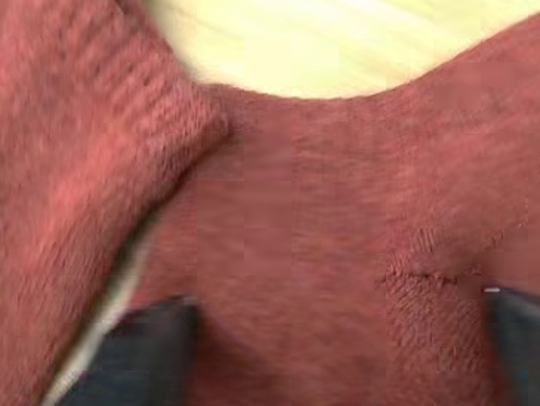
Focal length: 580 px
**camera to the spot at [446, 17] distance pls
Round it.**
About 0.13 metres.

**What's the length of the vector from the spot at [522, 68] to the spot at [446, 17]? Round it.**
About 0.02 metres.

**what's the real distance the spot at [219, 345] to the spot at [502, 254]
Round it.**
About 0.05 metres.

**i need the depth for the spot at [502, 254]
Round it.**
About 0.10 metres.

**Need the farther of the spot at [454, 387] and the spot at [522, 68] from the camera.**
The spot at [522, 68].

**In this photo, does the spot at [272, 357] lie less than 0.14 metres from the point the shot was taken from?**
Yes.

